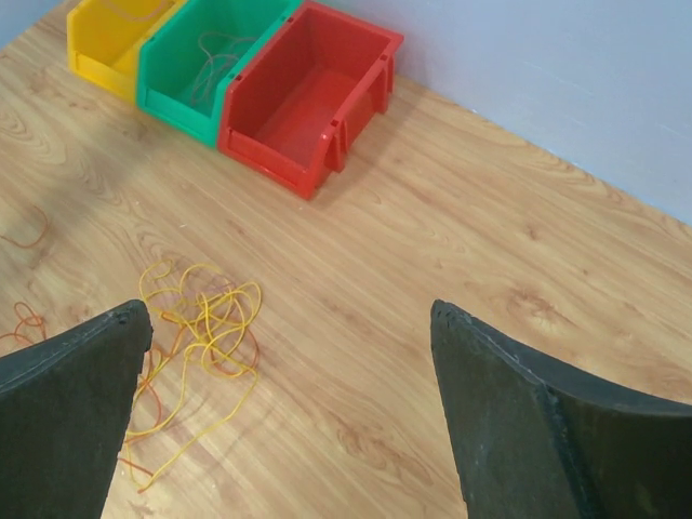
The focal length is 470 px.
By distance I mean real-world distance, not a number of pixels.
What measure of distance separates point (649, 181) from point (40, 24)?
0.777m

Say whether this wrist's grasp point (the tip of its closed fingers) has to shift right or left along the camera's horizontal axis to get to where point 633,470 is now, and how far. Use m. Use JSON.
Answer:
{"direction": "right", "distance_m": 0.054}

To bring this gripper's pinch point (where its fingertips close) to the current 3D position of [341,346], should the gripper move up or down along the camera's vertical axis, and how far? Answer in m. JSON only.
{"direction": "down", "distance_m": 0.061}

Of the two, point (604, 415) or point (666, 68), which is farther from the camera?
point (666, 68)

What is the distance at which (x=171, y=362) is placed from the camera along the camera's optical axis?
420 millimetres

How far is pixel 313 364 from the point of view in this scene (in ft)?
1.361

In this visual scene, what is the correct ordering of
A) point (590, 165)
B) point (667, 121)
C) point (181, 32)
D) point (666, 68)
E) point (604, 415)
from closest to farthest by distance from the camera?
point (604, 415), point (666, 68), point (667, 121), point (590, 165), point (181, 32)

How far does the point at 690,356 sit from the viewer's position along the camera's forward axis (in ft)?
1.329

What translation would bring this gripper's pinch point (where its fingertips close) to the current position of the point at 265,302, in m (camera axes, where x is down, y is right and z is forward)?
(0.024, -0.058, 0.291)

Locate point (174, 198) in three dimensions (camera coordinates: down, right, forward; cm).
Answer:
(-6.7, -18.8, 49.1)

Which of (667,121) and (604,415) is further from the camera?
(667,121)

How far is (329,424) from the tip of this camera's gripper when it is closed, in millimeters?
275

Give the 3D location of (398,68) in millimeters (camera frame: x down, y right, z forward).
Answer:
(-218, 59, 534)

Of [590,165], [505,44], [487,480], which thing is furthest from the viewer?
[590,165]

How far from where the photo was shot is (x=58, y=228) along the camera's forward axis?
0.483 meters

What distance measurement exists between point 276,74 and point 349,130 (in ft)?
0.343

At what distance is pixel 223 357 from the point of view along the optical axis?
42.0 centimetres

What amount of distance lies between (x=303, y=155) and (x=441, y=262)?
0.612 ft

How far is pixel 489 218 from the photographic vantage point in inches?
18.23

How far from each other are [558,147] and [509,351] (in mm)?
437

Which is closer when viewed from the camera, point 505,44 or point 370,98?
point 505,44

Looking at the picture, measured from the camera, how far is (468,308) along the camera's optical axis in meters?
0.429

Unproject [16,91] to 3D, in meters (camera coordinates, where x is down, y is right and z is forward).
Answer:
(-0.223, -0.435, 0.569)

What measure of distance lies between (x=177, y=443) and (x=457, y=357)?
349 mm

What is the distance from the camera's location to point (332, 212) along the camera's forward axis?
474 mm

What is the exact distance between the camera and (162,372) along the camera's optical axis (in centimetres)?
41.7

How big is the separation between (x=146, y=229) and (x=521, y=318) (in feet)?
1.247
